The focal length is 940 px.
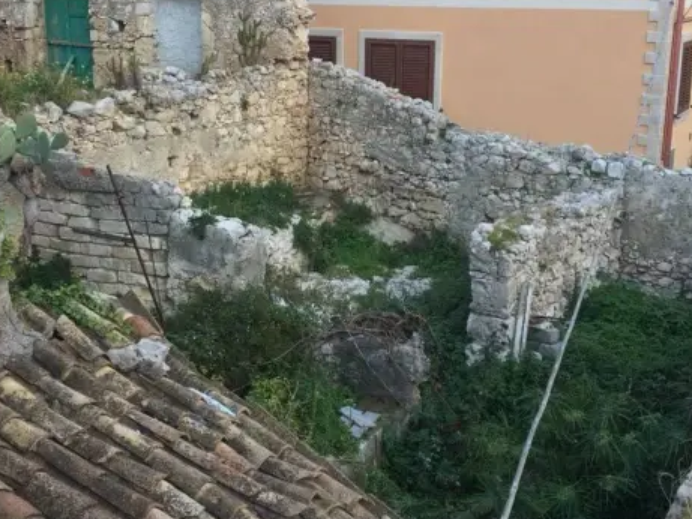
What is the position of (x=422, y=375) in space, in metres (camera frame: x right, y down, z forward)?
(0.66, 1.01, 8.14)

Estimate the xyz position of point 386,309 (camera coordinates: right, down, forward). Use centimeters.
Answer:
(38, 47, 877)

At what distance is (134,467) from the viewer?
4.03 metres

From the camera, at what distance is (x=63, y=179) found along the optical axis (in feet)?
25.7

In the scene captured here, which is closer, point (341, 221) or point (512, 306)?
point (512, 306)

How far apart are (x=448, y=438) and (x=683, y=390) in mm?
1900

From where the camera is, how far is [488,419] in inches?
305

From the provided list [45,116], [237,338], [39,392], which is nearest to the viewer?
[39,392]

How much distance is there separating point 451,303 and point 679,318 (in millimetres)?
2129

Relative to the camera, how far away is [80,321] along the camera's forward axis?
5.07 metres

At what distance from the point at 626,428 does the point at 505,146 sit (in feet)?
14.1

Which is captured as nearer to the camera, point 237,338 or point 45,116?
point 237,338

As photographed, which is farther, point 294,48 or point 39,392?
point 294,48

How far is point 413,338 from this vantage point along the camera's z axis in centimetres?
835

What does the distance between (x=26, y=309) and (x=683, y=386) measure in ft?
16.8

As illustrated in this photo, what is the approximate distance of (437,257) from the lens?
10907 millimetres

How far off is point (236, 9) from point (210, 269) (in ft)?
19.6

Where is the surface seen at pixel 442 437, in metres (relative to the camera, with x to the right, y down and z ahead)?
(0.79, 1.47, 7.74)

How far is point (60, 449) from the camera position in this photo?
4.08 meters

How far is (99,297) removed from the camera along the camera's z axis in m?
5.42

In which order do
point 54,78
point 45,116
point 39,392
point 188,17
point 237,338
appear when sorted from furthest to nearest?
point 188,17 > point 54,78 > point 45,116 > point 237,338 > point 39,392

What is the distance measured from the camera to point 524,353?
27.5 ft

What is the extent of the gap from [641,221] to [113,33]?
8.13 m
